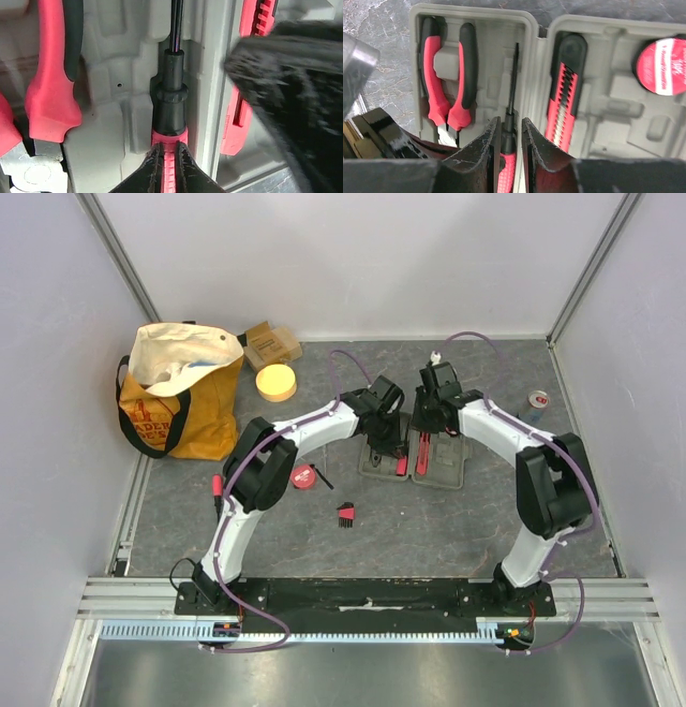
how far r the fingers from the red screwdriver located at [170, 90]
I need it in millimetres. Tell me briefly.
The gap is 31 millimetres.

